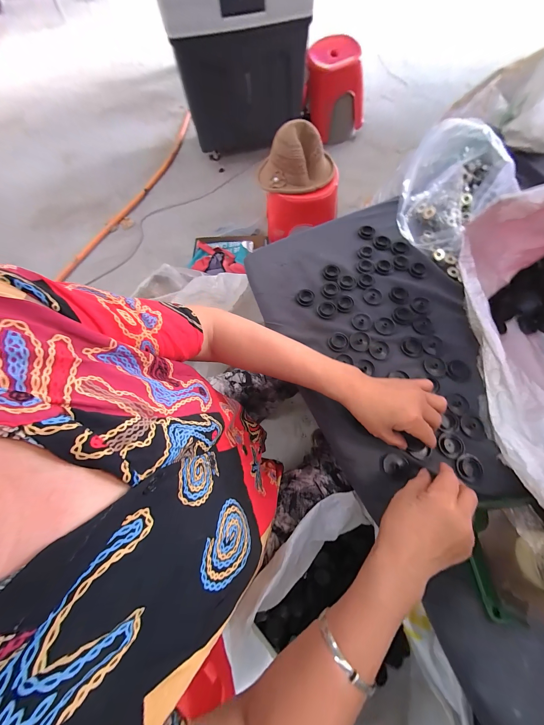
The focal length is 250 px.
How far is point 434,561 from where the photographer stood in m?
0.239

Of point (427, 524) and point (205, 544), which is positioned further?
point (427, 524)

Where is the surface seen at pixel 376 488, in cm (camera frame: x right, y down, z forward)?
(14.3, 17.2, 33.7)

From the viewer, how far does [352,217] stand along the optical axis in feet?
1.744

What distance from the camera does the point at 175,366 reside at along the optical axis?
30.7cm

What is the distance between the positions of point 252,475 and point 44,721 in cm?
25.6

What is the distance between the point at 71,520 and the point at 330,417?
1.027 ft

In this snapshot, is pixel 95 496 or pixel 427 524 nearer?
pixel 95 496

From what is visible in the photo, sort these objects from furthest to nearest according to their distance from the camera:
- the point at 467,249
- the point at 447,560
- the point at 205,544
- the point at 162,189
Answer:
the point at 162,189 > the point at 467,249 > the point at 447,560 > the point at 205,544

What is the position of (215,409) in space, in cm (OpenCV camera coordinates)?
(-7.3, 6.1, 31.8)

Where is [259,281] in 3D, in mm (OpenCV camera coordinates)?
(-24, -155, 472)

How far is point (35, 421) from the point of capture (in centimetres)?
14.9

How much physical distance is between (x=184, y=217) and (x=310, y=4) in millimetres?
994

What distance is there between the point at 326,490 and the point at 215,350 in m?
0.285

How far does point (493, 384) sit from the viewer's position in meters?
0.361

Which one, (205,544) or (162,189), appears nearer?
(205,544)

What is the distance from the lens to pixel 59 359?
0.189 metres

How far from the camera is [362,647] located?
0.225 metres

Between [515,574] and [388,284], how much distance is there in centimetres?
42.4

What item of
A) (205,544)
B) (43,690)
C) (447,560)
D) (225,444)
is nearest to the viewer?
(43,690)

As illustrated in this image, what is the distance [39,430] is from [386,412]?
0.325m

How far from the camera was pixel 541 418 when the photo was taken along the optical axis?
0.330 meters

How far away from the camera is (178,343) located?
0.962 feet
